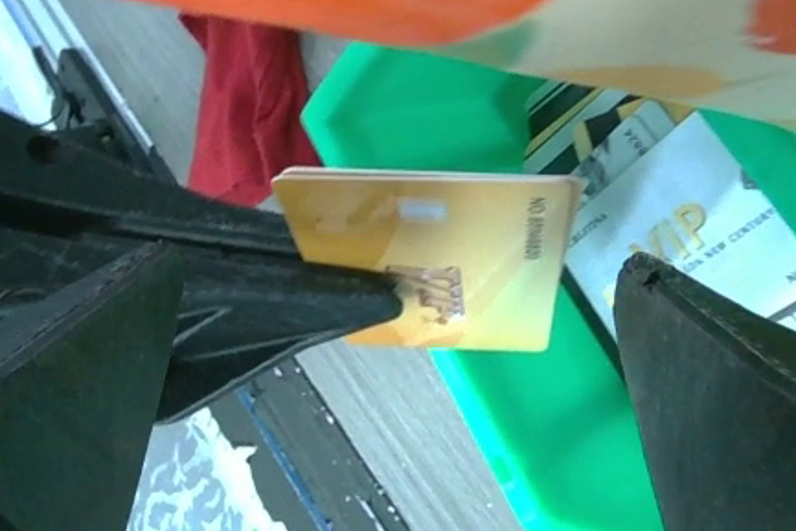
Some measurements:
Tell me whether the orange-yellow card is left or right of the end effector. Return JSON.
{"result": "right"}
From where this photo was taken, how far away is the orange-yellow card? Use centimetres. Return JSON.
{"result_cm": 16.2}
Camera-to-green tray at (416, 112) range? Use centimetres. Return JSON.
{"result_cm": 24.1}
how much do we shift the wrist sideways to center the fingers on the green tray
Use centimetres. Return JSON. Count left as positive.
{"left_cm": -0.5}
